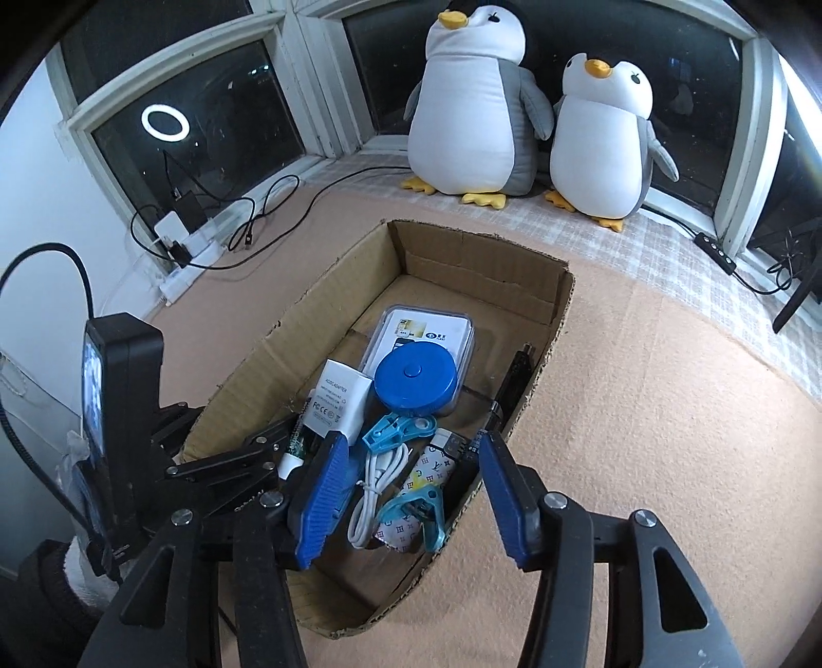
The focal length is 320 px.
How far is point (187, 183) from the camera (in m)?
0.384
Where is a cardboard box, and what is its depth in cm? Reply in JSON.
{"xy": [515, 291], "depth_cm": 24.0}
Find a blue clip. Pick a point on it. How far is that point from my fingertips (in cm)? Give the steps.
Where the fingertips would meet: at (415, 443), depth ≈ 12.9 cm
Blue clip: at (395, 430), depth ≈ 18.4 cm
Ahead = object depth − fingertip depth = 18.4 − 12.9 = 5.5 cm
Right of the fingertips ≈ -1.1 cm
Down from the fingertips ≈ 0.7 cm
Total distance = √(ahead² + right² + down²) = √(5.5² + (-1.1)² + 0.7²) = 5.7 cm
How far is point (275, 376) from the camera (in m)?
0.229
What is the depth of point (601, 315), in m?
0.241
